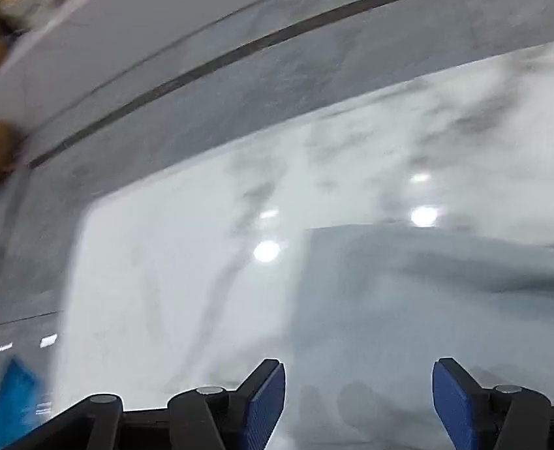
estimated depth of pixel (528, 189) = 21.2cm.
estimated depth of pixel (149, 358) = 29.6cm.
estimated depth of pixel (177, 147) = 118.2cm.
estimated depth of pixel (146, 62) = 153.8cm.
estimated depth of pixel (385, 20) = 100.0cm.
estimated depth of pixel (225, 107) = 115.1cm.
